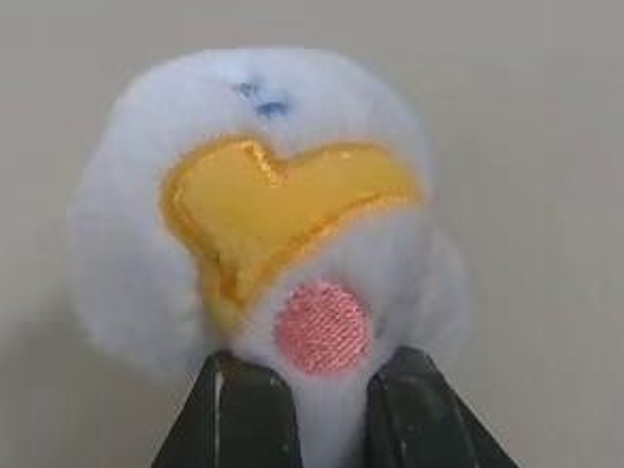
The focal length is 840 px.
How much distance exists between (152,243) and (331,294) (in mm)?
23

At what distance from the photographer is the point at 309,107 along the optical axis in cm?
10.0

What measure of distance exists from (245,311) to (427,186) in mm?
30

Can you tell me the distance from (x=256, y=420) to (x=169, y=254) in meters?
0.027

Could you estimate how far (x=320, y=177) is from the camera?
9.2cm

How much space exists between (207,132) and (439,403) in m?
0.041

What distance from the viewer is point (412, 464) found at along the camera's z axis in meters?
0.071

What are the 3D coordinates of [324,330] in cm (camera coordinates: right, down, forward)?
(0.1, 1.0, 8.3)

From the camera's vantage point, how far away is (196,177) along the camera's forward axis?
0.095 m

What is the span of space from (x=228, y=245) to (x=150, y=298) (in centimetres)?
1.3

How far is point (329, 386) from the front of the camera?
0.267 feet

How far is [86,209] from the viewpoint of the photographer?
0.101 m

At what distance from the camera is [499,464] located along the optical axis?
0.073 meters

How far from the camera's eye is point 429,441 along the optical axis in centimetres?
7.3

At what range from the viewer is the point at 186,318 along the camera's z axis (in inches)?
3.66

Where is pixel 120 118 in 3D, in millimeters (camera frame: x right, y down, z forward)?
(-23, -14, 102)

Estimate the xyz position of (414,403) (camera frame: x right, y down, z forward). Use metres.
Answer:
(0.009, 0.016, 0.078)
